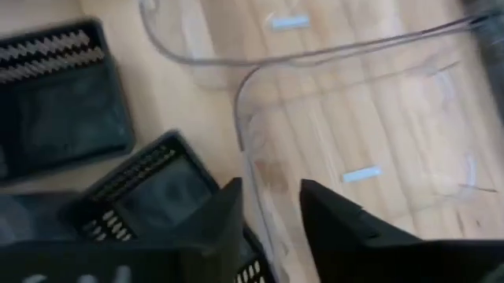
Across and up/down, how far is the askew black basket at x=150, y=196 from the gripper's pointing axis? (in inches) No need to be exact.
left by 4 in, down by 3 in

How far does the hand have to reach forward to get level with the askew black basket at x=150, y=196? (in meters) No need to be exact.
around 0.12 m

